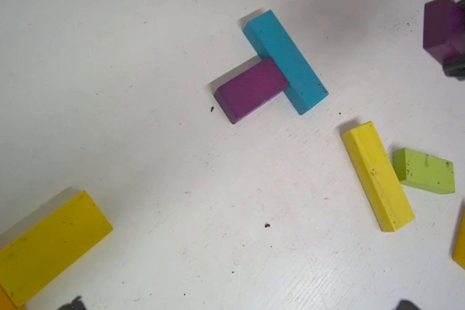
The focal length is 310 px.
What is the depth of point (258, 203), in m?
0.25
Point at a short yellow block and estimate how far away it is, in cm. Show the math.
Location: (389, 204)
Edge pixels: (362, 185), (393, 171)
Apparent size = √((393 − 362)² + (185 − 171)²) = 34 px
Physical size ≈ 3.2 cm
Depth = focal length × physical size / apparent size = 310 × 3.2 / 34 = 29.2 cm
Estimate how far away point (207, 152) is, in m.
0.24
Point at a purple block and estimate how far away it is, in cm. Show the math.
Location: (259, 83)
Edge pixels: (240, 74), (261, 104)
Apparent size = √((261 − 240)² + (104 − 74)²) = 37 px
Physical size ≈ 2.9 cm
Depth = focal length × physical size / apparent size = 310 × 2.9 / 37 = 24.3 cm
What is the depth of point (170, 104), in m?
0.24
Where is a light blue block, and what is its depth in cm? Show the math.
Location: (272, 43)
Edge pixels: (254, 18), (315, 104)
Apparent size = √((315 − 254)² + (104 − 18)²) = 105 px
Physical size ≈ 8.9 cm
Depth = focal length × physical size / apparent size = 310 × 8.9 / 105 = 26.3 cm
